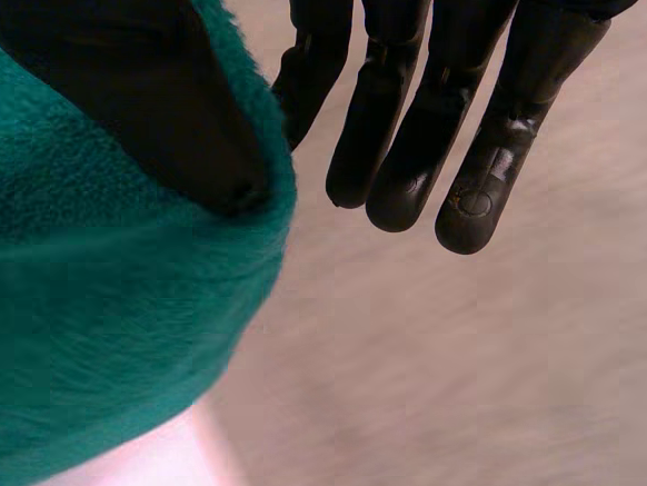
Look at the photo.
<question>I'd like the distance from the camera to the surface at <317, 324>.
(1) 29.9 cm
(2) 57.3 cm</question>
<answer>(2)</answer>
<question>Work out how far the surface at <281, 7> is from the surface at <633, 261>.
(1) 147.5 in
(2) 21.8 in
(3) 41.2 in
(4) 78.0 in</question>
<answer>(2)</answer>
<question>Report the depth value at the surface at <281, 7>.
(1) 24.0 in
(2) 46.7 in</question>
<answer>(1)</answer>
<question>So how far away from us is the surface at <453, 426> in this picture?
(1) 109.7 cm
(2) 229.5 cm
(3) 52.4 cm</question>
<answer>(3)</answer>
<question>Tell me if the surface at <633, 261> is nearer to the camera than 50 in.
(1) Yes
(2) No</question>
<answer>(1)</answer>
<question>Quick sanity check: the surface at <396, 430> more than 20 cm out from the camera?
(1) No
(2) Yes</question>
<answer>(2)</answer>
